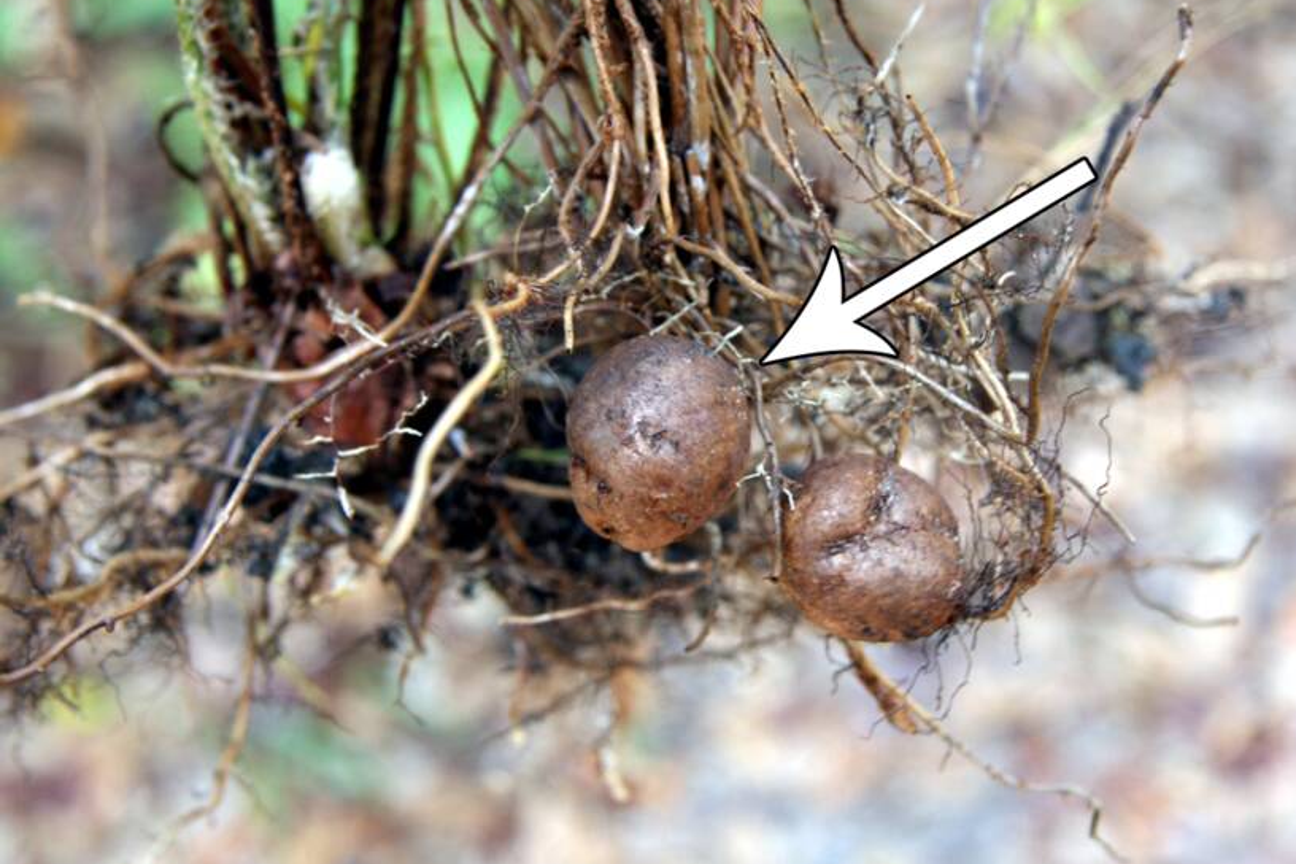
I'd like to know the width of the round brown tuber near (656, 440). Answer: 0.017 m
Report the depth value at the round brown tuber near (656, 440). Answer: 0.169 m
